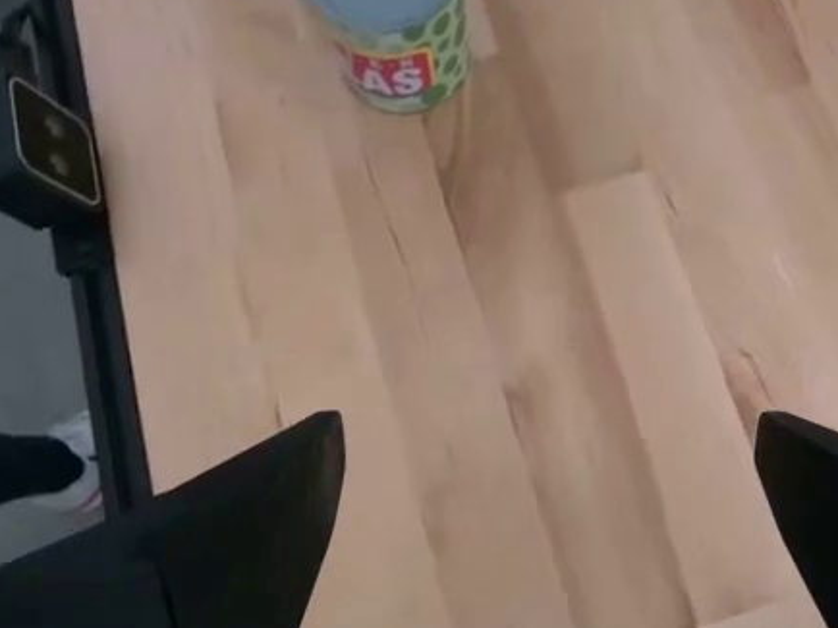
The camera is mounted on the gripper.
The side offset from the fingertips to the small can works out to 2 inches to the left.
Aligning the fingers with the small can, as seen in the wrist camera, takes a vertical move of 3 inches up.
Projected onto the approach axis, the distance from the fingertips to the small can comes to 7 inches.
